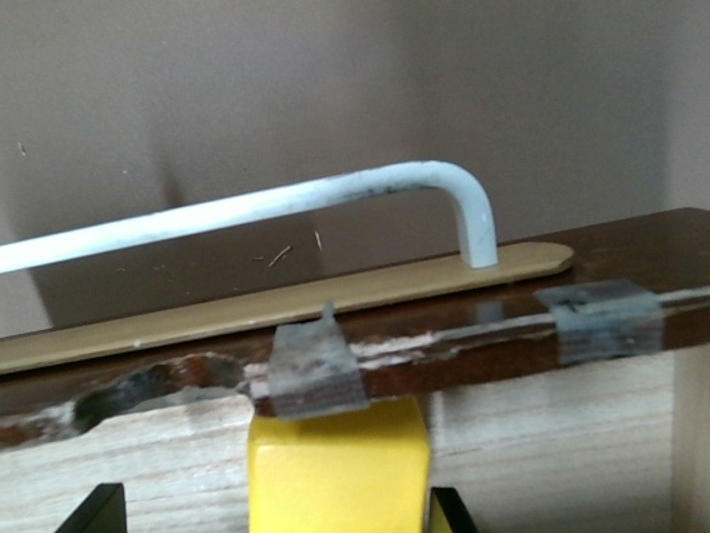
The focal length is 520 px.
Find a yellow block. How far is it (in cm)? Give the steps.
Position in the image: (335, 481)
Edge pixels: (250, 491), (426, 491)
Span in the image = 426 - 250 = 176 px
Physical span ≈ 4.7 cm
Depth = focal length × physical span / span in the image = 520 × 4.7 / 176 = 13.9 cm
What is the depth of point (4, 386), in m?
0.132
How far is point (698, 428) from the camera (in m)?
0.172
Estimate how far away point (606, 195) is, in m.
0.277
